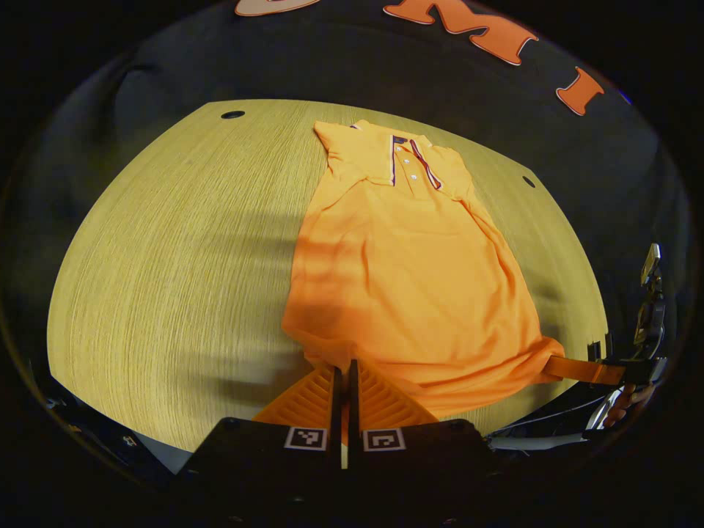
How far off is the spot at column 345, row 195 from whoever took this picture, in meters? Around 0.285m.
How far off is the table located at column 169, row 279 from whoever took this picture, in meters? Around 0.180m.
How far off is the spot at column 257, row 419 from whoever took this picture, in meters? Around 0.075m.
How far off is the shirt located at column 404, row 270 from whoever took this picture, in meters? Around 0.239m.
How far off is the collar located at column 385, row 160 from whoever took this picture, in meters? Around 0.348m.
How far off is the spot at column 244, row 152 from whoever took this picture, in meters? Around 0.306m.
